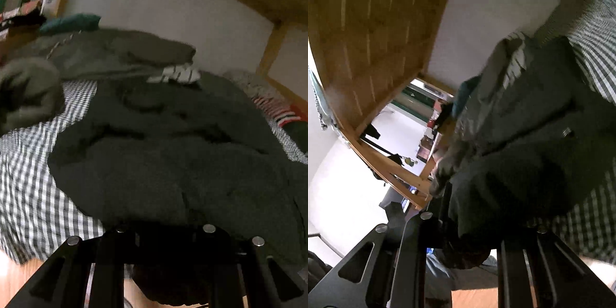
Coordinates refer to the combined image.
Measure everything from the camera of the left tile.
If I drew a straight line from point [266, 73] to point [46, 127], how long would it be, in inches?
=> 69.3
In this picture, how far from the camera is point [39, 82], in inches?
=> 9.3
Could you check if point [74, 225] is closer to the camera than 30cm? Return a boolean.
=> True
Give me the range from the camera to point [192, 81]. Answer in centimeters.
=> 64.0
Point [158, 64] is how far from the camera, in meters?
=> 0.574
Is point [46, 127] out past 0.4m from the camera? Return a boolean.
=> False
